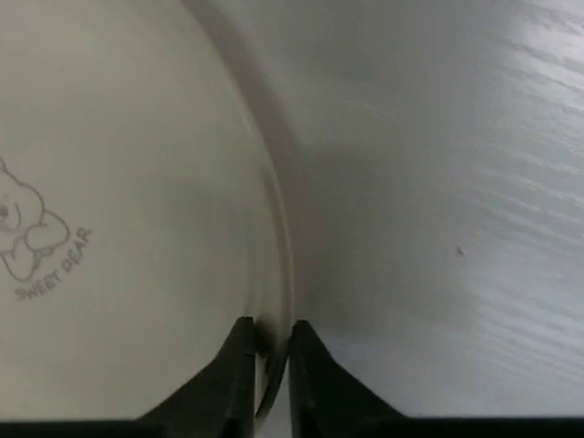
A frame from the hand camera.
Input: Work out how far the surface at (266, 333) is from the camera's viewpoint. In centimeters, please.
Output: 14.5 cm or so.
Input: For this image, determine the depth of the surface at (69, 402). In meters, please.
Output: The depth is 0.172 m.
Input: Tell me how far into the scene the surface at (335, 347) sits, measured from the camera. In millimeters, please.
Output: Depth: 150 mm.
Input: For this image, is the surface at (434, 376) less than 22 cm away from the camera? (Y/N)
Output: Y
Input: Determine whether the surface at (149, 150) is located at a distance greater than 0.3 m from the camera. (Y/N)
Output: N
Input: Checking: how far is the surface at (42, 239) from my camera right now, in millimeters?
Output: The camera is 153 mm from the surface at (42, 239).
